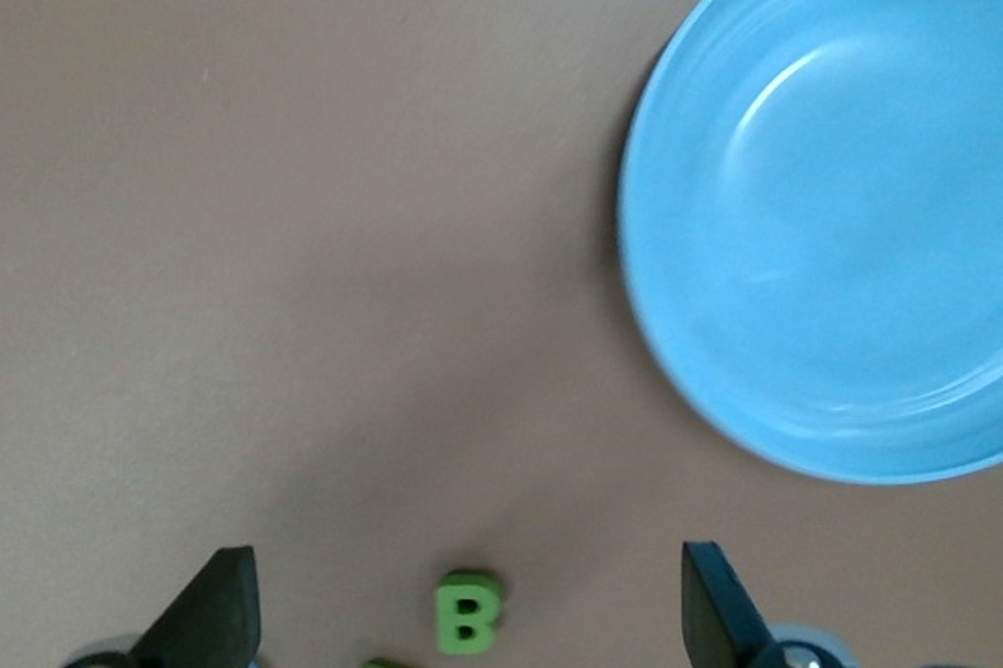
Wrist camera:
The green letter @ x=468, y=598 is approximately 25 mm in width.
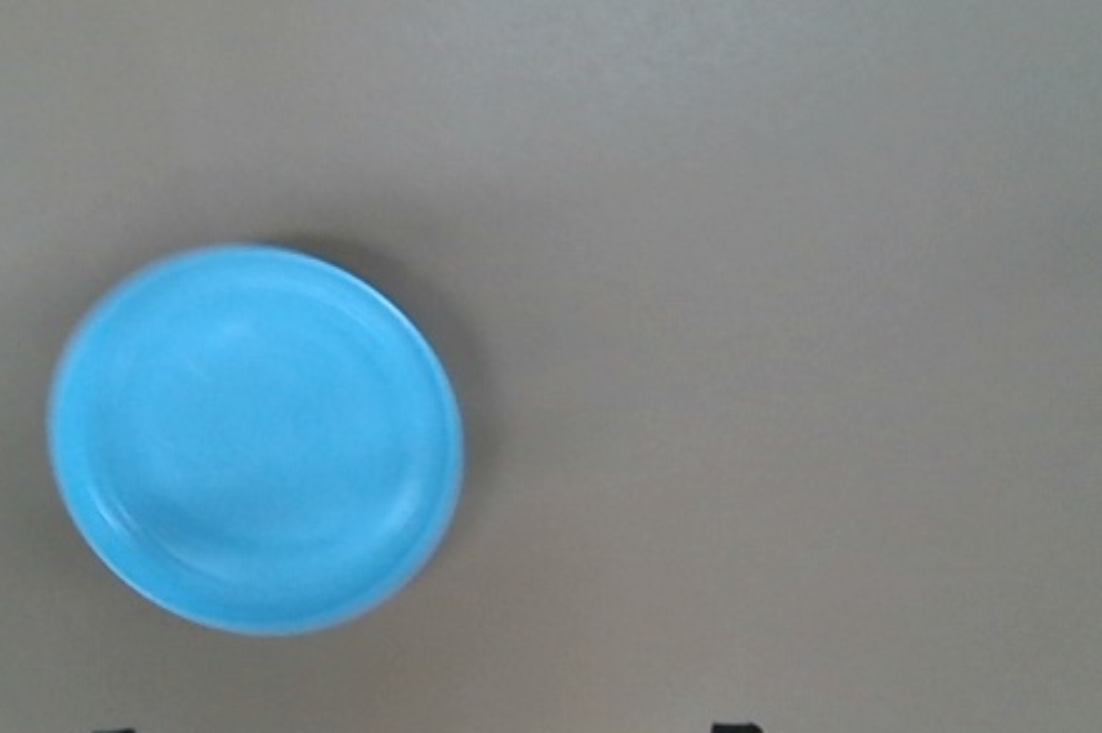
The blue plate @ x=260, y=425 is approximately 197 mm in width.
